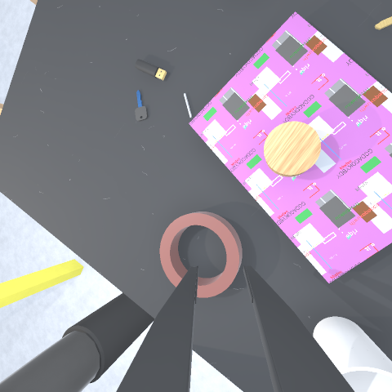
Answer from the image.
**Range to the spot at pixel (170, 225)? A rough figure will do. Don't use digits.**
twenty-seven centimetres

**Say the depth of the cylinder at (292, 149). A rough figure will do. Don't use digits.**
twenty centimetres

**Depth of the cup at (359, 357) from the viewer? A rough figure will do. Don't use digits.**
sixteen centimetres

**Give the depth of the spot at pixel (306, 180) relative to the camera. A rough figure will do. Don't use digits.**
twenty-two centimetres

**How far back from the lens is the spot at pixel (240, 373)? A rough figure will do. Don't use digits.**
twenty-seven centimetres

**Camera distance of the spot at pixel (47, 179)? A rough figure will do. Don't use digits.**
thirty-nine centimetres

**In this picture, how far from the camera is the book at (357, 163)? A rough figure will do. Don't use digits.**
twenty centimetres

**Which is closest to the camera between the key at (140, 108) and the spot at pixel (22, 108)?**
the key at (140, 108)

